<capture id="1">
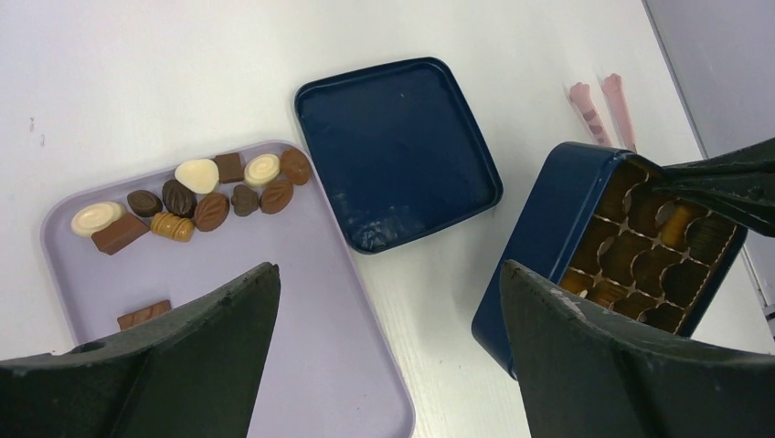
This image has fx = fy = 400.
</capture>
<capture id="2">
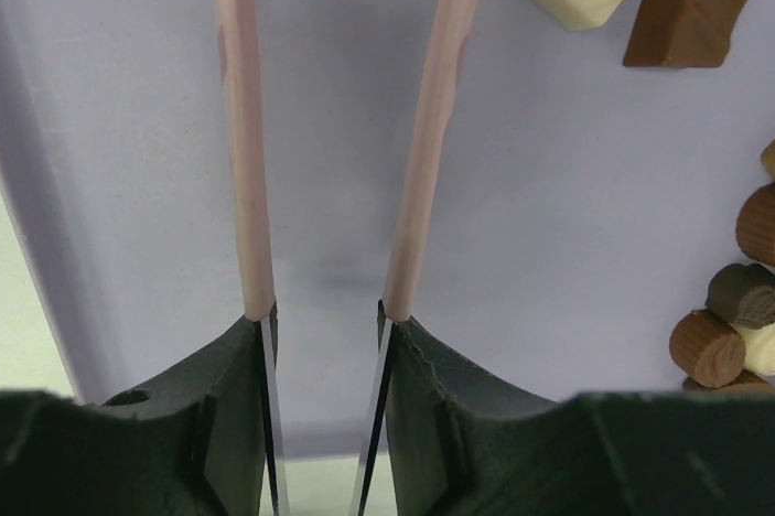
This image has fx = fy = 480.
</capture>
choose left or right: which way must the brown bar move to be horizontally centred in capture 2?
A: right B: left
B
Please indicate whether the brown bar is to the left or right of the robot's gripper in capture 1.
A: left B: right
A
